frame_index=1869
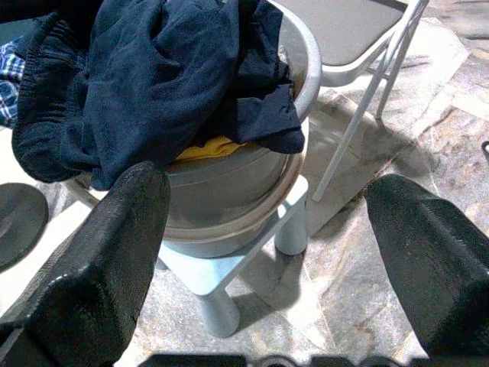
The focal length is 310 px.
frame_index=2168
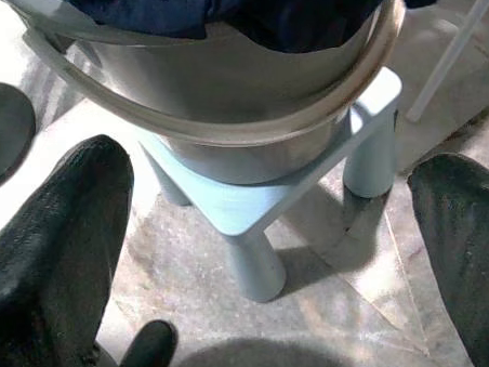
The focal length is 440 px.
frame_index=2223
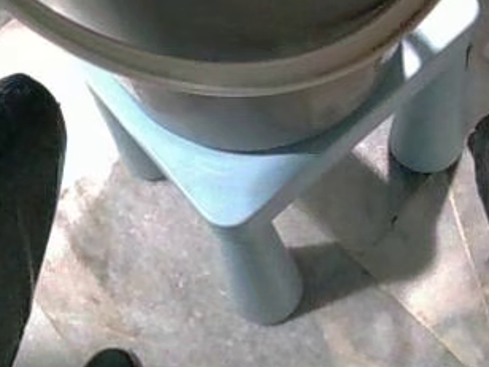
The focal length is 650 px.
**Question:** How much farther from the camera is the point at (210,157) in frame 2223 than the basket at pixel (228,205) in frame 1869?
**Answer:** 19.1 cm

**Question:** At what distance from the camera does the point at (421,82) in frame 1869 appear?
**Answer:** around 110.8 cm

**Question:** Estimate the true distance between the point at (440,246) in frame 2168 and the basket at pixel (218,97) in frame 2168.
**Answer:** around 23.5 cm

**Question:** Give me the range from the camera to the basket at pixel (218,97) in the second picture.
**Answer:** around 30.7 cm

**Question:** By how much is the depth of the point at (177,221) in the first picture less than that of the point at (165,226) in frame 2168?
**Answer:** 45.7 cm

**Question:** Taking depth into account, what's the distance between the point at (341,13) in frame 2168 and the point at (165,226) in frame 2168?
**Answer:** around 63.4 cm

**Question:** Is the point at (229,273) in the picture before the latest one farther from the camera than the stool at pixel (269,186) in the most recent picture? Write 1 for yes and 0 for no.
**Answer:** 1

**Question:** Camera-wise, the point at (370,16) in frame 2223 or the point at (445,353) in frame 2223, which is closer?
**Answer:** the point at (370,16) in frame 2223

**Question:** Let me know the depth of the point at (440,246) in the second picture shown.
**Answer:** around 9.2 cm

